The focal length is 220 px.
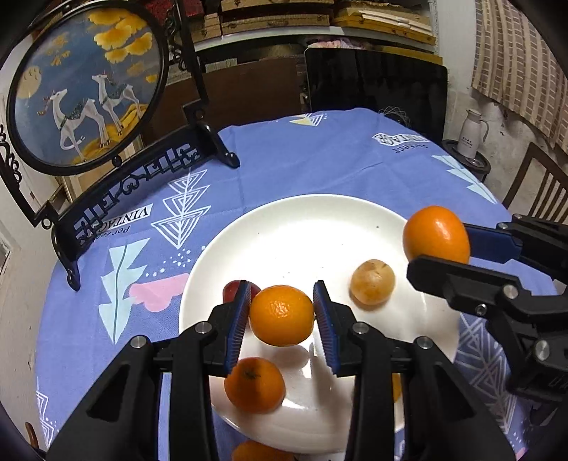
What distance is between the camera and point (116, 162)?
278 millimetres

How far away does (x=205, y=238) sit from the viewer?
0.275 m

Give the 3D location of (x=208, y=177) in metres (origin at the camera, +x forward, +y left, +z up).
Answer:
(0.379, 0.133, 0.103)

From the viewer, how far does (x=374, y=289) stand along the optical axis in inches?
6.67

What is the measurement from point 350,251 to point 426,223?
14.8 cm

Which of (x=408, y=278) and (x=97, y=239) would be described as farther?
(x=97, y=239)

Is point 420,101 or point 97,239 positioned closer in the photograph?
point 97,239

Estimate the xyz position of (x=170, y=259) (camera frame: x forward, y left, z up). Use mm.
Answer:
(258, 143, -34)

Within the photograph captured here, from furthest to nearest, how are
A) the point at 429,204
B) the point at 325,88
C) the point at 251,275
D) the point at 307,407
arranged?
the point at 325,88
the point at 429,204
the point at 251,275
the point at 307,407

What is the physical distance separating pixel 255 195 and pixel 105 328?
11.39 inches

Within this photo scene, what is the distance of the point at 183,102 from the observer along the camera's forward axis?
0.852m

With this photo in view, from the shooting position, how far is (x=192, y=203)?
1.087 feet

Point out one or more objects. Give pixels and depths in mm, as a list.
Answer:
- white plate [302, 227]: 250 mm

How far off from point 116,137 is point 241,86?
2.706ft

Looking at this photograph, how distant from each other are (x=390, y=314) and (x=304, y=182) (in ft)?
0.737

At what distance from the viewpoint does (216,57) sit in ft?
2.565

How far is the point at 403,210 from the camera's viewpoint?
0.263 metres

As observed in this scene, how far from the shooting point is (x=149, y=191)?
0.369 m
